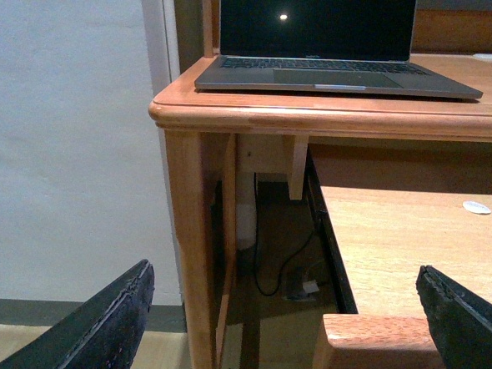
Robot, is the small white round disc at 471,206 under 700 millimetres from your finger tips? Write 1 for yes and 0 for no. 1
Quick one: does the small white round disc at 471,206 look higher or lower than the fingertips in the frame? higher
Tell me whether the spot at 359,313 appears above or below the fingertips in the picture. below
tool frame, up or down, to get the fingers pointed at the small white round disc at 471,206 down
